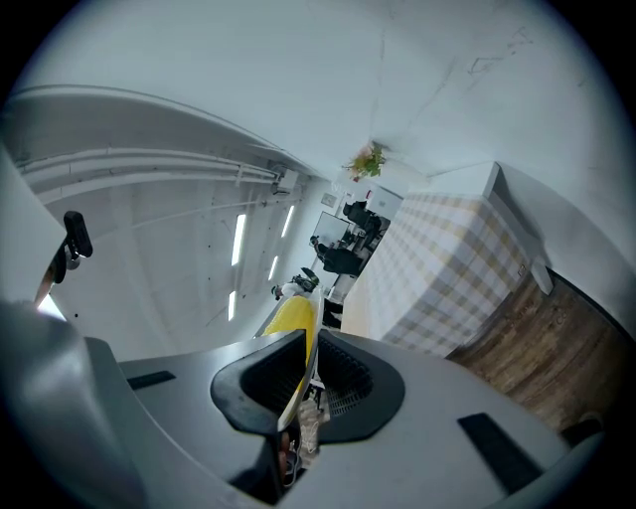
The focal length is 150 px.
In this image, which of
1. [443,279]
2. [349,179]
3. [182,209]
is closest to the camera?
[443,279]

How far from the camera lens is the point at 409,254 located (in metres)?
0.463

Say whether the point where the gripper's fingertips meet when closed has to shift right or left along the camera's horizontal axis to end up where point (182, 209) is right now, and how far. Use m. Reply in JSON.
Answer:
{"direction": "left", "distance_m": 2.086}

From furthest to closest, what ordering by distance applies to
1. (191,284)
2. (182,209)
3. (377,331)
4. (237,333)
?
(237,333) → (191,284) → (182,209) → (377,331)

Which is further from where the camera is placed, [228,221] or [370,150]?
[228,221]

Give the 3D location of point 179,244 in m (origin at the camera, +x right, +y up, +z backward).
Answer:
(-2.346, 0.184, -2.047)

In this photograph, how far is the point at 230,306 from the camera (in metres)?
3.514

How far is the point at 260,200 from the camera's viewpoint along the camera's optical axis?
3528 millimetres

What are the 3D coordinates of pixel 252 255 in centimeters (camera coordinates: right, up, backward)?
(-188.9, -3.8, -431.1)

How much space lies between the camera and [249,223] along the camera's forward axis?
11.676 ft

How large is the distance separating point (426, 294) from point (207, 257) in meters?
3.577

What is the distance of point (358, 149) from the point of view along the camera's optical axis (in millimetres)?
697

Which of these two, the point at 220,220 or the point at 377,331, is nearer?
the point at 377,331

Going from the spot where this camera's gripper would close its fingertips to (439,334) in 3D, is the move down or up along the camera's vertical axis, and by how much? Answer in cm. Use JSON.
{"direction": "down", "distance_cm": 18.8}

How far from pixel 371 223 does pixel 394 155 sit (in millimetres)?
2211

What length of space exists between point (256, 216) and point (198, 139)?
2.304m

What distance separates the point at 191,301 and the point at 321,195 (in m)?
4.741

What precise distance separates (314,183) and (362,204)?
260.2 cm

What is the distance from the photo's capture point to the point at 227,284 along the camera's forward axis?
12.214 feet

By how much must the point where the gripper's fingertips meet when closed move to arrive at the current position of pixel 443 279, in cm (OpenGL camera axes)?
(31.5, -0.7, -18.6)

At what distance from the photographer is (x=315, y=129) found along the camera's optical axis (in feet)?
2.120

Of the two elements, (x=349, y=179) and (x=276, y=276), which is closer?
(x=349, y=179)

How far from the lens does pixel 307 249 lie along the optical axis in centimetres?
502.6

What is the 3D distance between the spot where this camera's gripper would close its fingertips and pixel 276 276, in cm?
552.5

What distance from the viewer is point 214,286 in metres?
3.279

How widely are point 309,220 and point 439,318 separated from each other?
15.952 ft

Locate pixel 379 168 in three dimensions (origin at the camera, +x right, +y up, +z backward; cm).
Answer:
(26.8, 36.4, -55.2)
